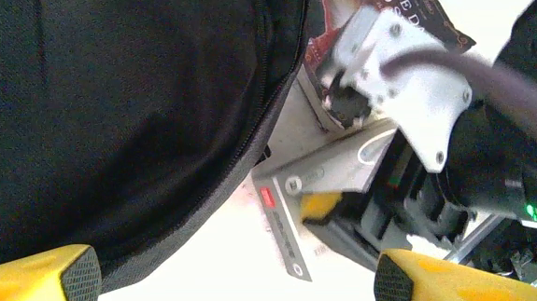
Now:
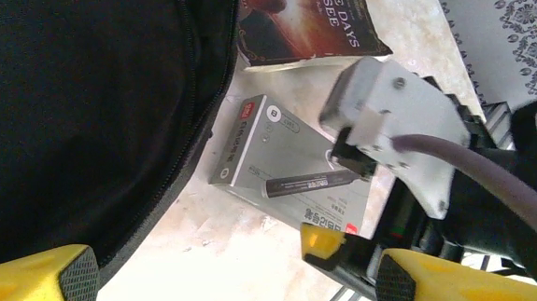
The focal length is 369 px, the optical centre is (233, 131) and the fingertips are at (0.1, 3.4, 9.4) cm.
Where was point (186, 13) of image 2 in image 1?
out of view
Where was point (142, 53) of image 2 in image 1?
[216, 37]
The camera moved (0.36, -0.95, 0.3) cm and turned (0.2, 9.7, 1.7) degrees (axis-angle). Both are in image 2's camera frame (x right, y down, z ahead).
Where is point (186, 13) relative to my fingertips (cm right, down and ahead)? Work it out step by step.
In image 1: out of view, so can't triangulate
Estimated depth ≈ 23.7 cm
Right of the camera = (x − centre x) × depth ÷ focal length = (186 − 233) × 23.7 ÷ 369 = -3.0 cm
Down from the camera = (y − centre y) × depth ÷ focal length = (13 − 131) × 23.7 ÷ 369 = -7.6 cm
Offset = (right, down, depth) − fingertips = (-3.0, -7.6, 23.7) − (0.1, 3.4, 9.4) = (-3.1, -11.0, 14.3) cm
Between the fingers? no
